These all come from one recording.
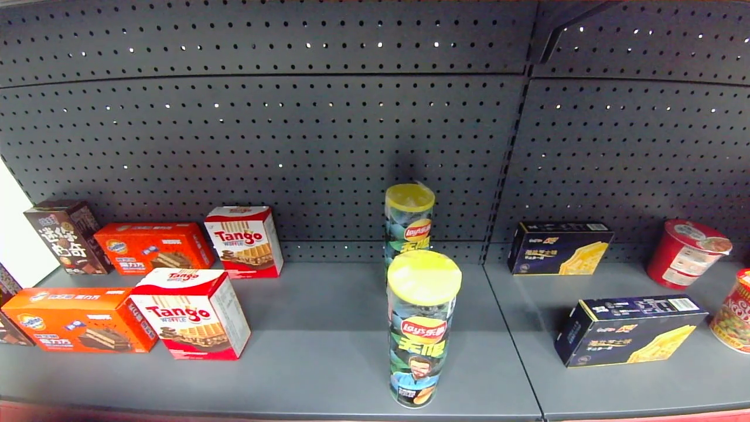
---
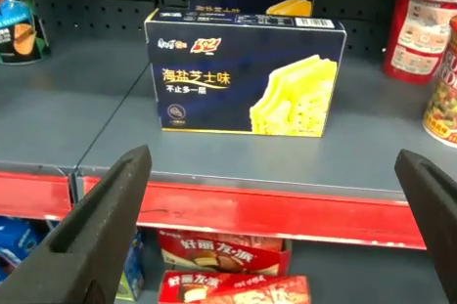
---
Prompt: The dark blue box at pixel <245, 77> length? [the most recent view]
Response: around 156 mm

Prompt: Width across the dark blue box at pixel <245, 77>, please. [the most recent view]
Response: Somewhere near 104 mm.

